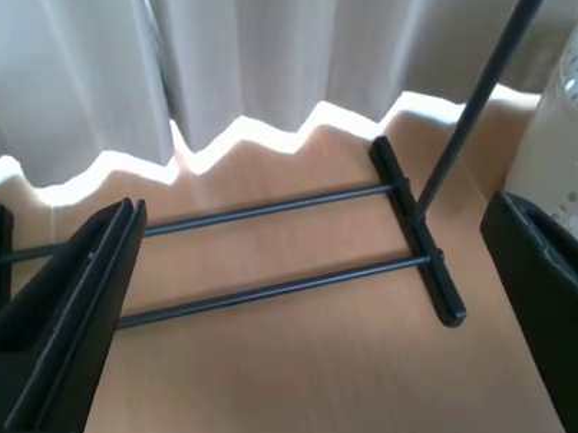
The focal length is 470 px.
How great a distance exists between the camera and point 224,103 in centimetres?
90.5

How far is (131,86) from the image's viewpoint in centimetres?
77.2

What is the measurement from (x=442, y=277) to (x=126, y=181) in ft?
2.07

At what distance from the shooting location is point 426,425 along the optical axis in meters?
0.72

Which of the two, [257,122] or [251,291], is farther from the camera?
[257,122]

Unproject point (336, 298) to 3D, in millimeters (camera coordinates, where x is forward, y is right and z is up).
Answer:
(830, 84, -146)

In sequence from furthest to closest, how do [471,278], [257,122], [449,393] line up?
[257,122] > [471,278] > [449,393]

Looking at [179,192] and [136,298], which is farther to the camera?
[179,192]

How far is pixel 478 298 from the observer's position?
33.15 inches

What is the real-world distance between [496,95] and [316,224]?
0.56 metres

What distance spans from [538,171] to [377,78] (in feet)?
1.12

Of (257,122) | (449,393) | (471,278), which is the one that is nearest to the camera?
(449,393)

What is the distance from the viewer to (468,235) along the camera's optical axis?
36.02 inches

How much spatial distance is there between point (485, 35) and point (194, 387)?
83.8cm

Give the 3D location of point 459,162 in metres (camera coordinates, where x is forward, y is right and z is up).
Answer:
(1.014, 0.364, 0.114)

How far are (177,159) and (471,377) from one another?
0.68 metres

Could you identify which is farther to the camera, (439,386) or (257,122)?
(257,122)

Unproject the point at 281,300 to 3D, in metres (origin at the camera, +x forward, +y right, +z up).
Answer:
(0.823, -0.012, -0.147)

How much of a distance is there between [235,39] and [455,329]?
2.047 ft

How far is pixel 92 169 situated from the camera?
0.94 metres

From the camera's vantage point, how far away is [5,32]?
2.146ft

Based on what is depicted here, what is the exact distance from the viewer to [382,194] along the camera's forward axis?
95.3 centimetres

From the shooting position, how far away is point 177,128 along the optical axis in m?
0.94
